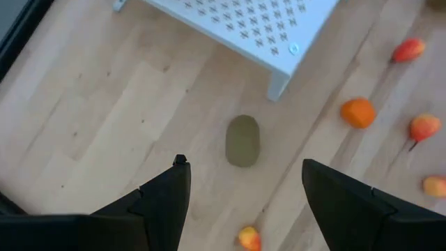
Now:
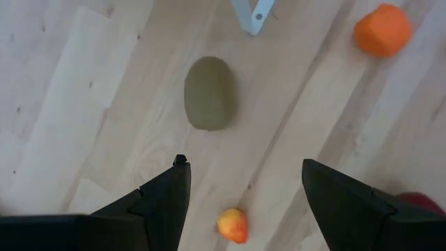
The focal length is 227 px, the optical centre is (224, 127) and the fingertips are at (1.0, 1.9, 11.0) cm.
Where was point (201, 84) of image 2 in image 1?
[239, 133]
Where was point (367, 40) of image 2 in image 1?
[349, 116]
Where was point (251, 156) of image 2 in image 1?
[266, 187]
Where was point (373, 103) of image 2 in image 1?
[351, 156]
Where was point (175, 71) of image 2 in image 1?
[215, 120]
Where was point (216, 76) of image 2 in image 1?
[249, 128]
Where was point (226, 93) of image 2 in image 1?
[254, 141]
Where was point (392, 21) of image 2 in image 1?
[365, 108]
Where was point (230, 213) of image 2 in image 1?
[248, 229]
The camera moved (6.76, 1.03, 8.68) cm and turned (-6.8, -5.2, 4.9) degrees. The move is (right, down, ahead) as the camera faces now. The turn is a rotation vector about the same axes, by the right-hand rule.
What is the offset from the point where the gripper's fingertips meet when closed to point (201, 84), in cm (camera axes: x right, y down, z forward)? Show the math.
Match in image 1: (239, 133)
Lens distortion: small
Without the rotation = (239, 133) rotated by (6.8, 5.2, -4.9) degrees = (259, 104)
Parallax in x = 259 − 201 = 58 px
Pixels from centre = 259 − 224 = 35 px
Depth = (focal length × move right − pixels from centre × move ahead) ÷ parallax = (227 × 6.76 − 35 × 8.68) ÷ 58 = (1534.52 − 303.8) ÷ 58 = 1230.72 ÷ 58 = 21.2 cm
Right of the camera = (x − centre x) × depth ÷ focal length = (201 − 224) × 21.2 ÷ 227 = -2.1 cm
Down from the camera = (y − centre y) × depth ÷ focal length = (84 − 127) × 21.2 ÷ 227 = -4.0 cm
From the fingertips = (right, down, depth) − fingertips = (-2.1, -4.0, 21.2) − (1.0, 1.9, 11.0) = (-3.1, -5.9, 10.2) cm
Would the fingertips close on that exact spot? no
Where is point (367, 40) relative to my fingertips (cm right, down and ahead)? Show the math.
Match in image 1: (349, 116)
Lens distortion: small
Without the rotation = (349, 116) rotated by (6.8, 5.2, -4.9) degrees = (377, 75)
Parallax in y = 75 − 40 = 35 px
Pixels from centre = 75 − 127 = -52 px
Depth = (focal length × move down − pixels from centre × move ahead) ÷ parallax = (227 × 1.03 − (-52) × 8.68) ÷ 35 = (233.81 − (-451.36)) ÷ 35 = 685.17 ÷ 35 = 19.6 cm
Right of the camera ≈ 12.5 cm
Down from the camera ≈ -7.7 cm
From the fingertips = (right, down, depth) − fingertips = (12.5, -7.7, 19.6) − (1.0, 1.9, 11.0) = (11.5, -9.6, 8.6) cm
Would the fingertips close on that exact spot? no
